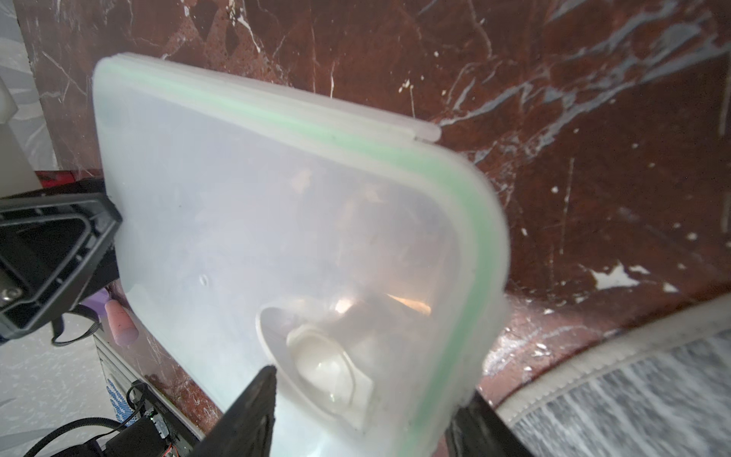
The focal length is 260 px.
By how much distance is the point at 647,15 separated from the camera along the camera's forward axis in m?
0.080

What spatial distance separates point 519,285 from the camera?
115 millimetres

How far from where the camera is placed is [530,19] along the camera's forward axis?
3.72 inches

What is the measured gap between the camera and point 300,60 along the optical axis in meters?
0.148

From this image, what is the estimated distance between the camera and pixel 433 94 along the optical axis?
116 mm

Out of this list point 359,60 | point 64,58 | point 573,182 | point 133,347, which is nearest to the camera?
point 573,182

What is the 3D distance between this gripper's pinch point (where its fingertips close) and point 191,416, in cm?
41.1

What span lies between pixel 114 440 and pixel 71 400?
33.4 centimetres

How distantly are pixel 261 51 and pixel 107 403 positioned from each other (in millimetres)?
862

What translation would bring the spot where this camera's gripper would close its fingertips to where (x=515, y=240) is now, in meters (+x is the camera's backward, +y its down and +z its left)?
(-0.017, -0.047, -0.069)

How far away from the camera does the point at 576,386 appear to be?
10.7 cm

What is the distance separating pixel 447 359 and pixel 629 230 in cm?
8.8

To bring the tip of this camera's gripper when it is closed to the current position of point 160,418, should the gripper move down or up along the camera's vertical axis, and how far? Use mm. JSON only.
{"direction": "down", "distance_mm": 223}

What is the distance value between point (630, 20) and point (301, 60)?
0.457 feet

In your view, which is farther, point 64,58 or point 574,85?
point 64,58

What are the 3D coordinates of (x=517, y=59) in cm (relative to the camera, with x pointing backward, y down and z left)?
(-9.9, -6.1, -6.2)

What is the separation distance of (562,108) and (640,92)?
0.066ft

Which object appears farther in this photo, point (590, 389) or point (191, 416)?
point (191, 416)

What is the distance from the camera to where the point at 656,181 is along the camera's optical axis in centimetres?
8.7

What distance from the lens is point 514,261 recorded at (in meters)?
0.114

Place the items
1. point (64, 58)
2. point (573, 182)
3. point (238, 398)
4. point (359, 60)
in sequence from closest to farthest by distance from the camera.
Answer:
1. point (238, 398)
2. point (573, 182)
3. point (359, 60)
4. point (64, 58)

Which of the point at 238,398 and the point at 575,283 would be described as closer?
the point at 238,398

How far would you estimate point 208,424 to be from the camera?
338mm

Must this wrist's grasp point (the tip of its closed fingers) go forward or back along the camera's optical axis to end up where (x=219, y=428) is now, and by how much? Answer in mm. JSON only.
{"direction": "back", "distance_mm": 29}

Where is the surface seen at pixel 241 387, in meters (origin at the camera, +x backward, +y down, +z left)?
(-0.185, 0.106, 0.083)

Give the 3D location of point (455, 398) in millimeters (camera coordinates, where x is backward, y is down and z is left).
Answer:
(-81, 49, -31)

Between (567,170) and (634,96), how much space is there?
2.7 cm
